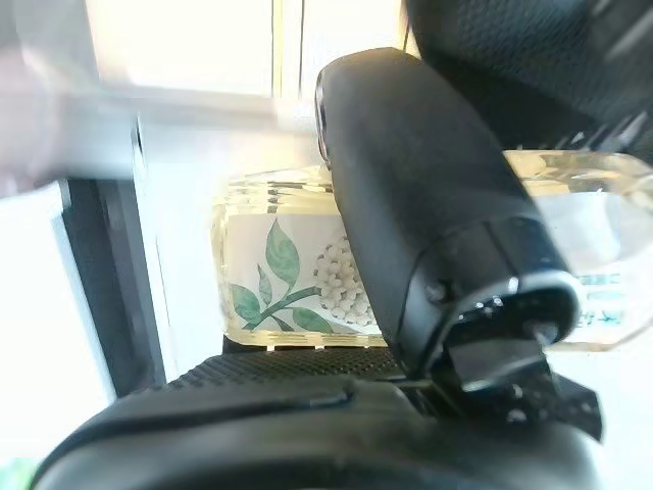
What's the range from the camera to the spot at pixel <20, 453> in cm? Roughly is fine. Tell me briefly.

In camera coordinates, the spot at pixel <20, 453> has a depth of 39 cm.

